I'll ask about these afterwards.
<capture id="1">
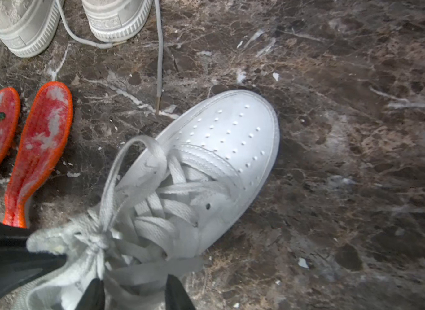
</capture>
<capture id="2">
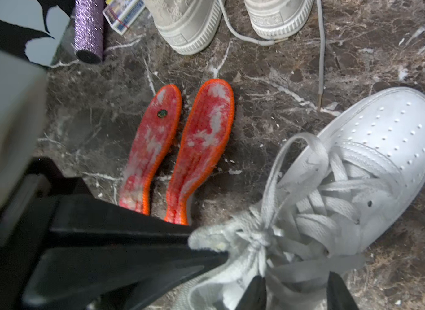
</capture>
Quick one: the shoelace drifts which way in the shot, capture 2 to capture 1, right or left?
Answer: left
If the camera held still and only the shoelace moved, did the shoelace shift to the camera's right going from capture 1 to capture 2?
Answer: yes
